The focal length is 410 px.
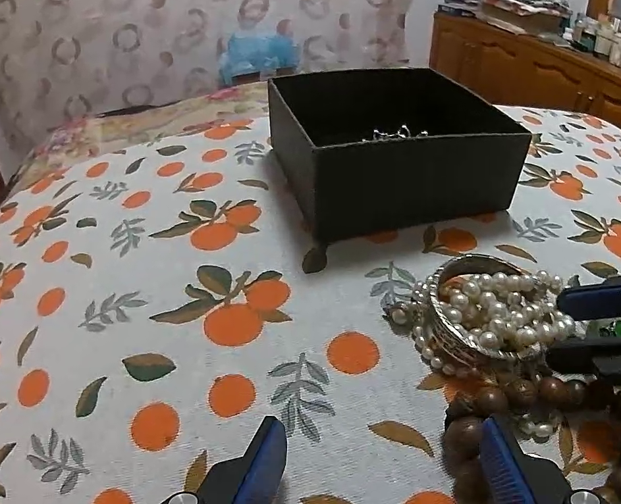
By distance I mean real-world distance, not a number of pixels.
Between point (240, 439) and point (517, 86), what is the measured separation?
6.152 feet

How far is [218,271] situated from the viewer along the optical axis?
0.205 metres

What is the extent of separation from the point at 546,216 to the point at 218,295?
208 mm

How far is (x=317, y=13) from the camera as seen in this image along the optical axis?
1853 mm

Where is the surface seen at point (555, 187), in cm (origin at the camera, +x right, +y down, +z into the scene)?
(18.0, -5.6, 26.4)

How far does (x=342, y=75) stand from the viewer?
0.279 meters

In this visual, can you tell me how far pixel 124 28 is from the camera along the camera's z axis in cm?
160.9

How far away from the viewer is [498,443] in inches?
3.53

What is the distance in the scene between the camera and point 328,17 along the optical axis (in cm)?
187.4

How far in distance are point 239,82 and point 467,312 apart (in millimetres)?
1933

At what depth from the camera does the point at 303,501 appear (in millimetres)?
117

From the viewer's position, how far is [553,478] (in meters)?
0.070

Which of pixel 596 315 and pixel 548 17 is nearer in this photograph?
pixel 596 315

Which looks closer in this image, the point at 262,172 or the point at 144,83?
the point at 262,172

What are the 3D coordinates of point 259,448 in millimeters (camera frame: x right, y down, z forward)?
(-15, 51, 98)

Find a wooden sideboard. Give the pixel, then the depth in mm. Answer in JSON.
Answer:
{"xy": [616, 98], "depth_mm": 1062}

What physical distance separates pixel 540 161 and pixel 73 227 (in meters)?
0.361

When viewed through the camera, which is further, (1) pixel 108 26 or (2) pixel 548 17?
(1) pixel 108 26
